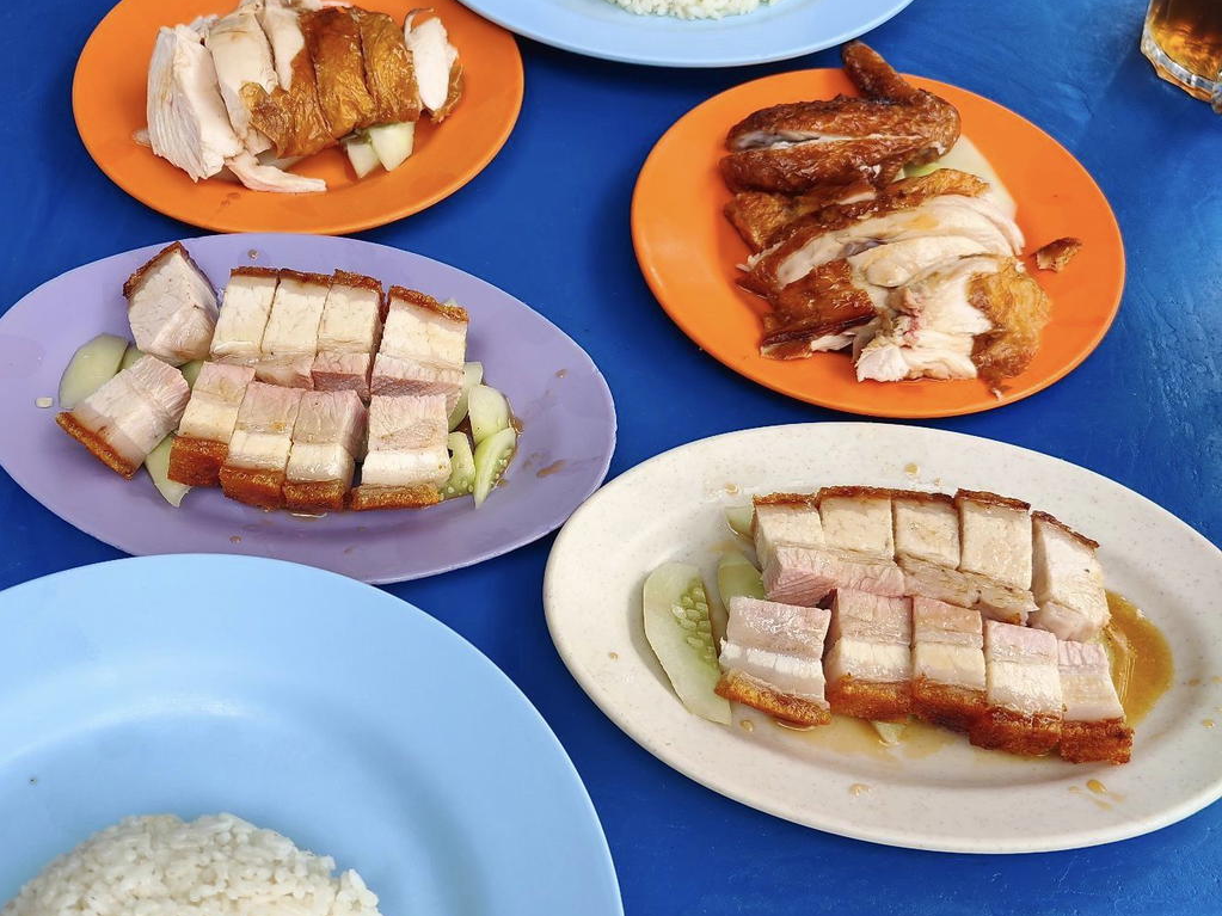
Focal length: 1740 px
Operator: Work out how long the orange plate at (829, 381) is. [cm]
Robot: 18.7
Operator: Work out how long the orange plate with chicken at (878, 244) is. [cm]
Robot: 18.6
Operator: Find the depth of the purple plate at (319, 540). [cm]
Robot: 58.0
